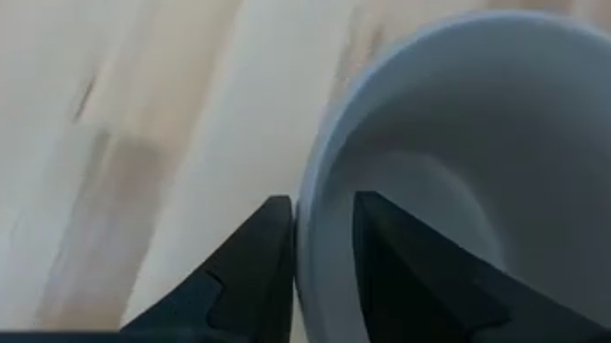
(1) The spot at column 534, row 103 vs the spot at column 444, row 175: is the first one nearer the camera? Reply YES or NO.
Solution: YES
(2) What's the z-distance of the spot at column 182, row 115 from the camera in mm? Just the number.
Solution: 200
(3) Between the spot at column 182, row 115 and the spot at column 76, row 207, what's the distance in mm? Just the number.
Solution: 47
